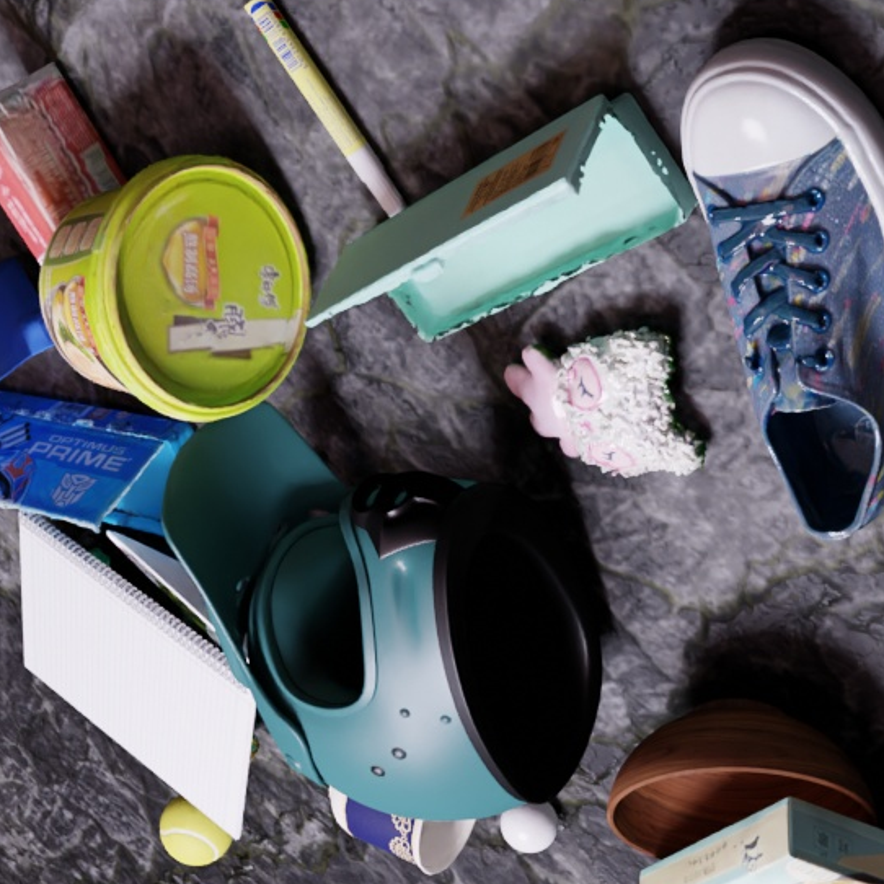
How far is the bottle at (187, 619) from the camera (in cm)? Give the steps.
Edge pixels: (103, 530), (253, 745)
Actual span ≈ 20.8 cm
Span in the image = √((253 - 103)² + (745 - 530)²) = 262 px
Focal length ≈ 1500 px
Depth = focal length × actual span / span in the image = 1500 × 20.8 / 262 = 119.1 cm
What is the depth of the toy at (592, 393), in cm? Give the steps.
Edge pixels: (505, 370), (702, 461)
Actual span ≈ 11.5 cm
Span in the image = √((702 - 505)² + (461 - 370)²) = 217 px
Depth = focal length × actual span / span in the image = 1500 × 11.5 / 217 = 79.5 cm
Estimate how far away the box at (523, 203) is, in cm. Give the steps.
Edge pixels: (310, 327), (653, 125)
Actual span ≈ 19.6 cm
Span in the image = √((653 - 310)² + (327 - 125)²) = 398 px
Depth = focal length × actual span / span in the image = 1500 × 19.6 / 398 = 73.9 cm
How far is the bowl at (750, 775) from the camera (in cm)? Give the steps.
Edge pixels: (606, 814), (858, 772)
Actual span ≈ 14.9 cm
Span in the image = √((858 - 606)² + (814 - 772)²) = 255 px
Depth = focal length × actual span / span in the image = 1500 × 14.9 / 255 = 87.6 cm
